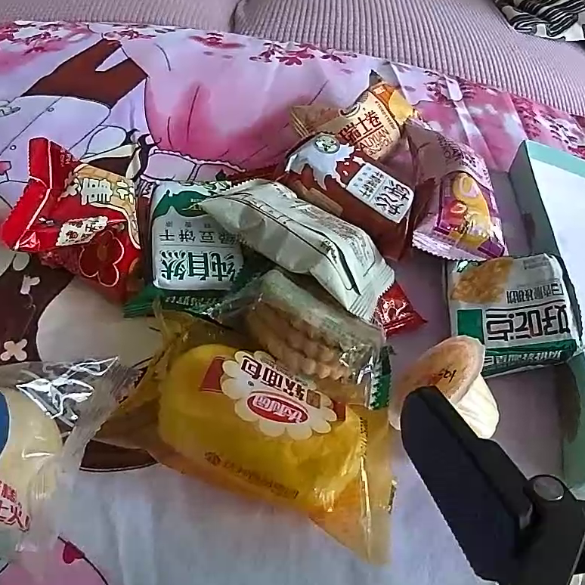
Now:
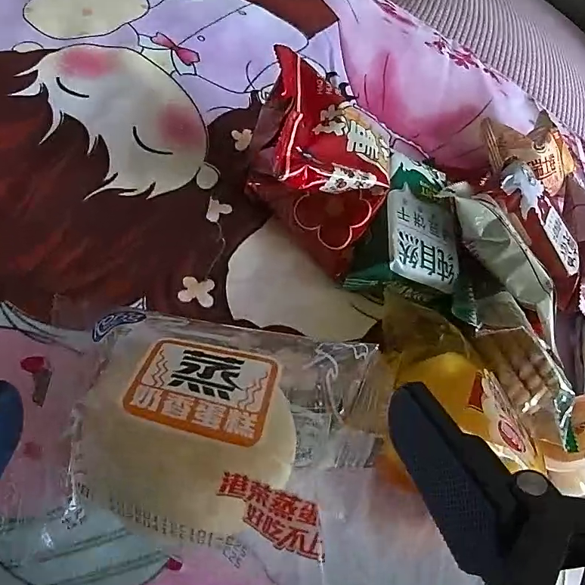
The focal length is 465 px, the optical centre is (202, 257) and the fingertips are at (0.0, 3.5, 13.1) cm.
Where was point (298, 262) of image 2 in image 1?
[99, 305]
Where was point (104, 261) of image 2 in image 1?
out of view
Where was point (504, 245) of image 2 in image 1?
[260, 227]
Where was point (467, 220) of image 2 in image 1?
[220, 218]
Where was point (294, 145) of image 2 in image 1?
[37, 218]
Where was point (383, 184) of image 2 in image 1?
[120, 219]
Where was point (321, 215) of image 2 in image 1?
[98, 262]
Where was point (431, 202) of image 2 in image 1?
[204, 214]
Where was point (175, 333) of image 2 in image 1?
out of view
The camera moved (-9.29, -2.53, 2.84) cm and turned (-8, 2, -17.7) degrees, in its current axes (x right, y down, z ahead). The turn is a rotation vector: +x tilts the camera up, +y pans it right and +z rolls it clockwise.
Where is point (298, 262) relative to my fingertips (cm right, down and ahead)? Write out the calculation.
In image 1: (99, 305)
Lens distortion: small
Corrected for the turn = (99, 305) rotated by (8, -2, 17.7) degrees = (82, 205)
Shift in x = 82 − 298 = -216 px
Pixels from centre = 82 − 202 = -120 px
Depth = (focal length × move right − pixels from centre × move ahead) ÷ shift = (465 × (-9.29) − (-120) × 2.84) ÷ (-216) = (-4319.85 − (-340.8)) ÷ (-216) = -3979.05 ÷ (-216) = 18.4 cm
Right of the camera = (x − centre x) × depth ÷ focal length = (298 − 202) × 18.4 ÷ 465 = 3.8 cm
Down from the camera = (y − centre y) × depth ÷ focal length = (262 − 257) × 18.4 ÷ 465 = 0.2 cm
Offset = (right, down, depth) − fingertips = (3.8, 0.2, 18.4) − (0.0, 3.5, 13.1) = (3.8, -3.3, 5.3) cm
Between the fingers? no
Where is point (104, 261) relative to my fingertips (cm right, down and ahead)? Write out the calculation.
In image 1: out of view, so can't triangulate
Estimated depth ≈ 15.9 cm
Right of the camera = (x − centre x) × depth ÷ focal length = (104 − 202) × 15.9 ÷ 465 = -3.4 cm
Down from the camera = (y − centre y) × depth ÷ focal length = (261 − 257) × 15.9 ÷ 465 = 0.1 cm
Offset = (right, down, depth) − fingertips = (-3.4, 0.1, 15.9) − (0.0, 3.5, 13.1) = (-3.4, -3.4, 2.8) cm
Between the fingers? no
